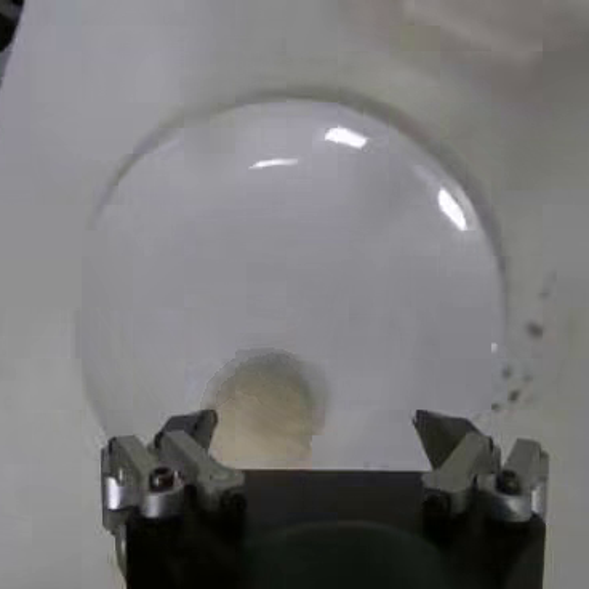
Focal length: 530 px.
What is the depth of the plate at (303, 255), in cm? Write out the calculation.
Real size ≈ 30.5 cm
Opposite edges: (84, 281), (502, 286)
Apparent size = √((502 - 84)² + (286 - 281)²) = 418 px
Depth = focal length · real size / apparent size = 530 · 30.5 / 418 = 38.7 cm
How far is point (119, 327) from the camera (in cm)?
37.6
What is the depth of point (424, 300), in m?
0.398
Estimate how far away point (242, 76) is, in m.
0.391
